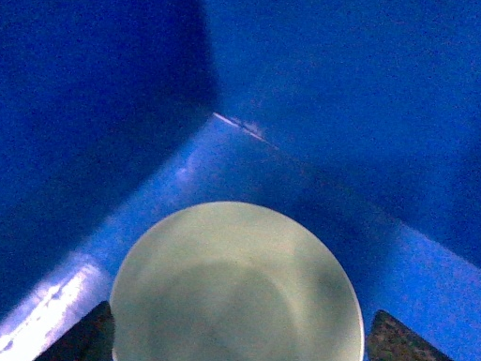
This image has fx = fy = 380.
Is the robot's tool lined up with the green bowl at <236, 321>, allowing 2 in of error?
nope
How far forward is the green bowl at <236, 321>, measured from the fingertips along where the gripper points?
roughly 3.5 in
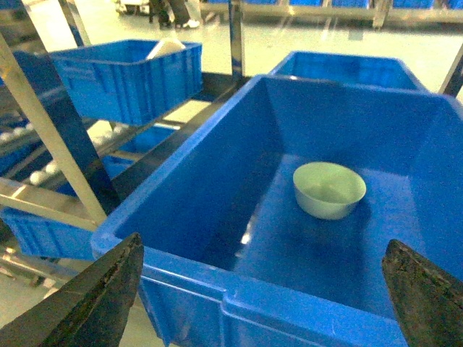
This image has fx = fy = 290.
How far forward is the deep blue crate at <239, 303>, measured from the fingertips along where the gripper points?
roughly 1.5 in
